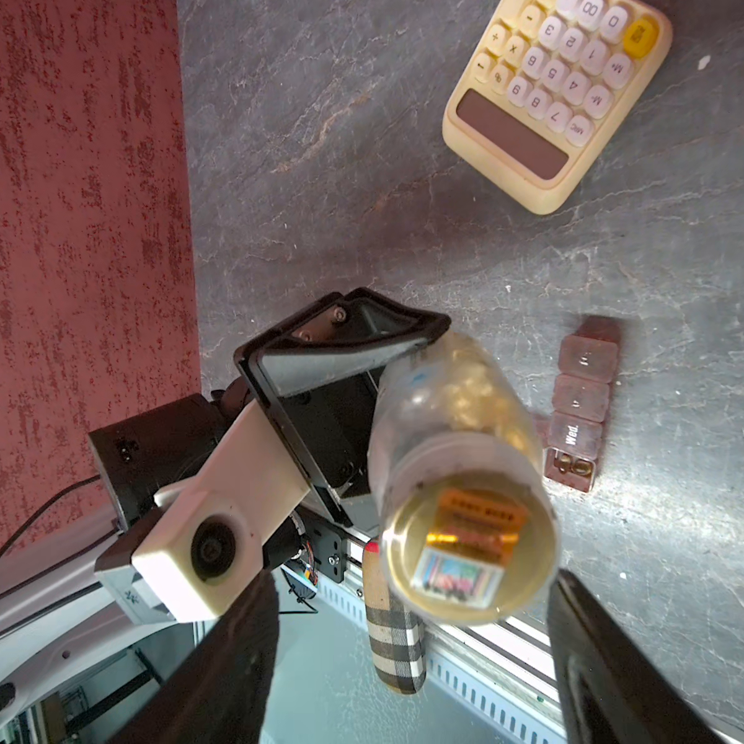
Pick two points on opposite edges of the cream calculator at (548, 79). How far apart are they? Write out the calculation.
True span ~ 12.3 cm
Edges: (484, 35), (618, 127)
Span in the image = sqrt((618 - 484)**2 + (127 - 35)**2) = 163 px
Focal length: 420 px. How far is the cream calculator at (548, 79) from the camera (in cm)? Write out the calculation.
Depth = focal length * true span / span in the image = 420 * 12.3 / 163 = 31.7 cm
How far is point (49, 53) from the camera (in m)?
0.546
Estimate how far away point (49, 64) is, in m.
0.548
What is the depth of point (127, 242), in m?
0.648
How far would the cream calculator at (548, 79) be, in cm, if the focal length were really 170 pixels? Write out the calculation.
Depth = focal length * true span / span in the image = 170 * 12.3 / 163 = 12.8 cm
